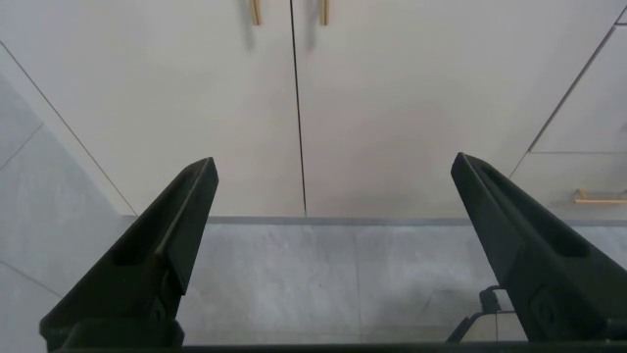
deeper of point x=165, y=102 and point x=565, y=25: point x=165, y=102
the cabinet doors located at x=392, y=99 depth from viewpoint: 47.7 centimeters
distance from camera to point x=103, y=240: 67.9 centimeters
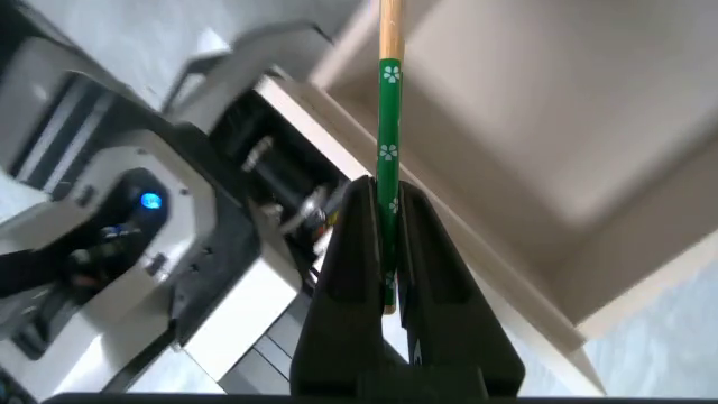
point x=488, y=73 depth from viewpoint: 44.2 centimeters
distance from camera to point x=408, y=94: 46.2 centimeters
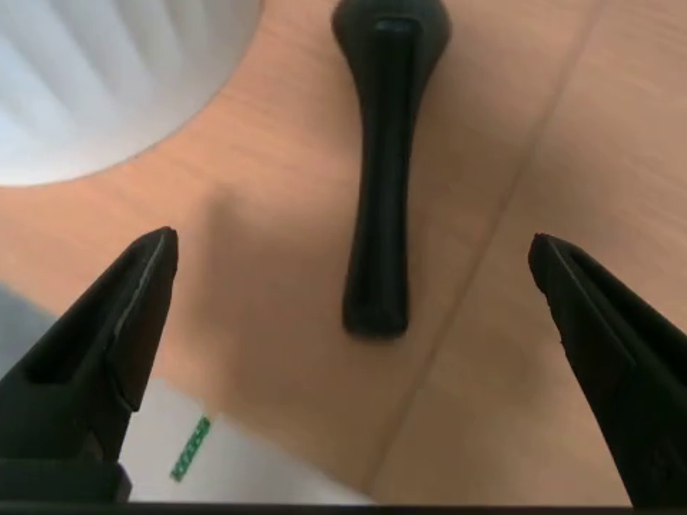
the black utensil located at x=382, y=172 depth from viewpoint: 17.7 centimeters
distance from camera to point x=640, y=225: 20.6 centimeters
